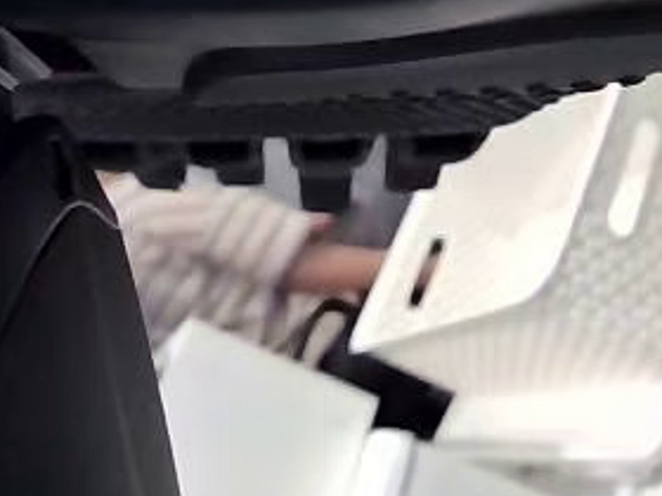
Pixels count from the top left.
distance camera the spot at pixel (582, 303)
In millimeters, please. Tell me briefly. The z-distance from the camera to the spot at pixel (582, 303) is 539 millimeters.
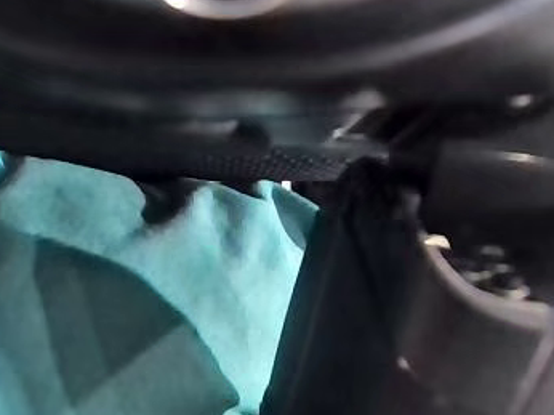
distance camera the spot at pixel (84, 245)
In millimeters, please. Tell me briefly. The z-distance from the camera to the spot at pixel (84, 245) is 88 millimeters.
